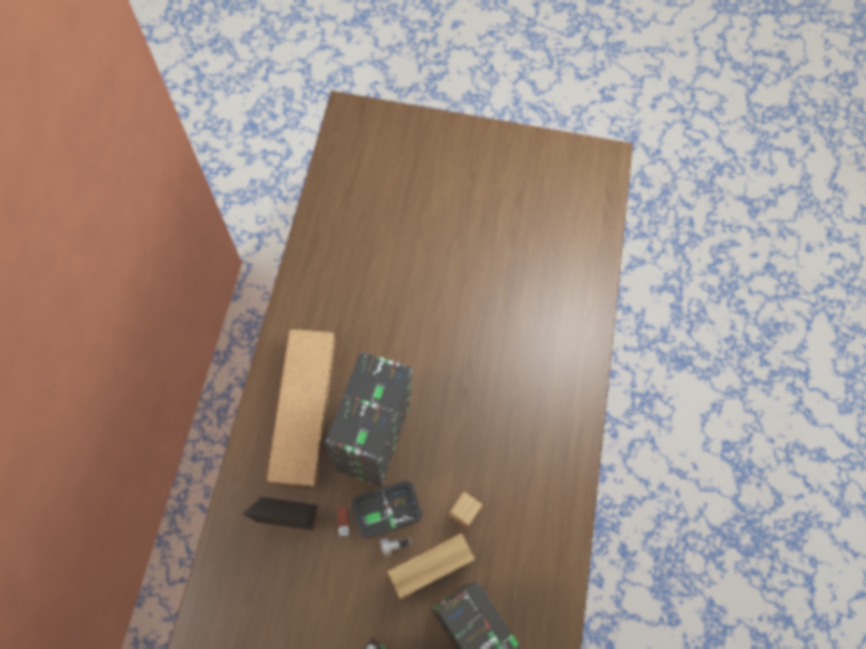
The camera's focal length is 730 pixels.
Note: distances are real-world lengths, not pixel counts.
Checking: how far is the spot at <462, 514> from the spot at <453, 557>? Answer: 57 millimetres
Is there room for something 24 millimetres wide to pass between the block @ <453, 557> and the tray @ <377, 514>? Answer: Yes
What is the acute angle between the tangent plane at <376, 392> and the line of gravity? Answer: 90 deg
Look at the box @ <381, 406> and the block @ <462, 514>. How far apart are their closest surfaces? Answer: 99 millimetres
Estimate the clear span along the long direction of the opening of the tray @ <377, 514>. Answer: 76 millimetres
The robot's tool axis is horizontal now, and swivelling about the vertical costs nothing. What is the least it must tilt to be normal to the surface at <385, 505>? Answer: 89 deg
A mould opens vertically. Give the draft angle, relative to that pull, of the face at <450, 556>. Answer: 90 deg
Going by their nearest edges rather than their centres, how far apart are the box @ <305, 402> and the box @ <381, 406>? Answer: 24 millimetres
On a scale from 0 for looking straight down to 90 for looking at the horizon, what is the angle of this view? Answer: 21 deg
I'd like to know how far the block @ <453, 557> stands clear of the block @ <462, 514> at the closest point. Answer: 14 millimetres
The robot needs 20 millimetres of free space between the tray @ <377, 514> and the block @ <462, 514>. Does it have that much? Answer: Yes
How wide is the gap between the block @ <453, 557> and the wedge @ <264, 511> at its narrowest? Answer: 116 millimetres
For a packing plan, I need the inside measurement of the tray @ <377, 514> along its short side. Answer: 45 millimetres
